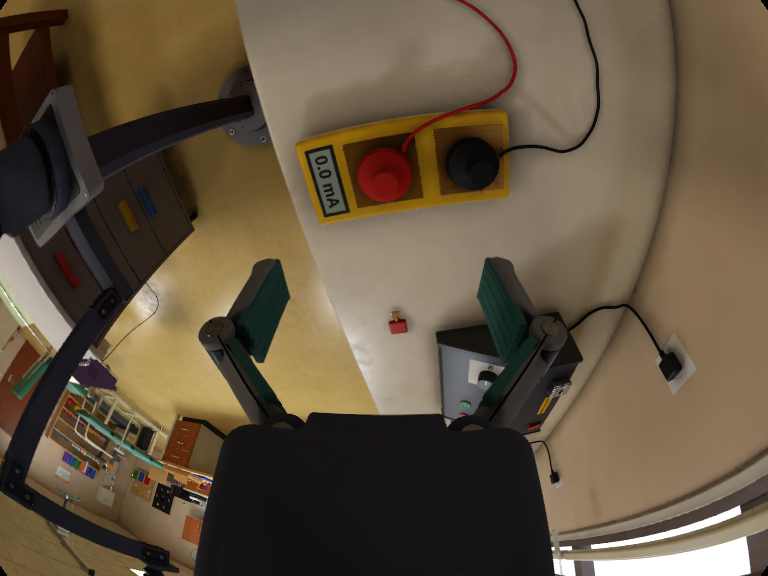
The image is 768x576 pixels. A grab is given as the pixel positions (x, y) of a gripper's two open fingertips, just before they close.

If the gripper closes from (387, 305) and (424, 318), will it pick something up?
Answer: No

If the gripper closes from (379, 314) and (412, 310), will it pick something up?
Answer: Yes

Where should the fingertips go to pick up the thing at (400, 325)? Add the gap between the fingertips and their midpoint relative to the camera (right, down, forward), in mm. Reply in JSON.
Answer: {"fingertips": [[379, 318], [416, 329]], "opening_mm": 65, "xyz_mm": [23, 58, 454]}

